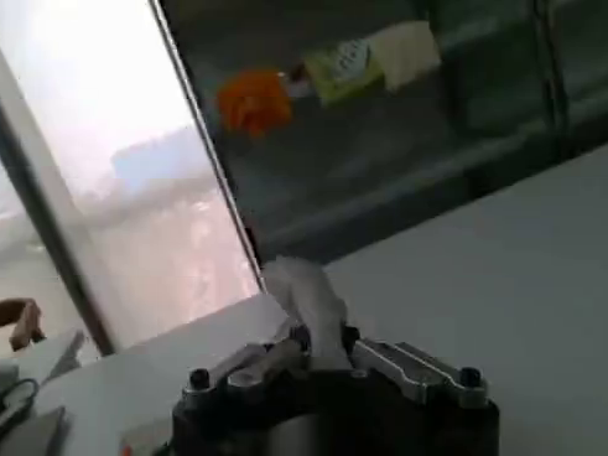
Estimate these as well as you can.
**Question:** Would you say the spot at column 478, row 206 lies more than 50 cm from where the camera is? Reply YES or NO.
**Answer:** YES.

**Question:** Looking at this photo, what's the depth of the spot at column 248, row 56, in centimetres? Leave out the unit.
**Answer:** 141.9

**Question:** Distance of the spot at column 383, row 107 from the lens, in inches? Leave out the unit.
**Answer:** 60.9

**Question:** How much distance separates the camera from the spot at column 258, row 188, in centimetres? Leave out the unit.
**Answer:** 148.1

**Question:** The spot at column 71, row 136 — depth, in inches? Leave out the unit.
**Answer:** 59.7

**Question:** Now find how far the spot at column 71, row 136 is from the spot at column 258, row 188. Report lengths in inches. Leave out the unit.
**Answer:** 29.1

